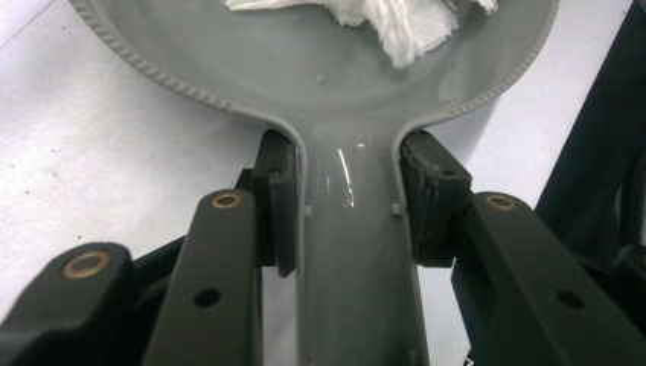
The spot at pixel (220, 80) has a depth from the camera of 11.2 cm.
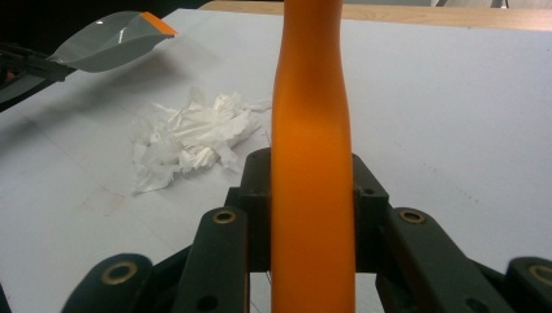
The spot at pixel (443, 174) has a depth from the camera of 21.7 cm.
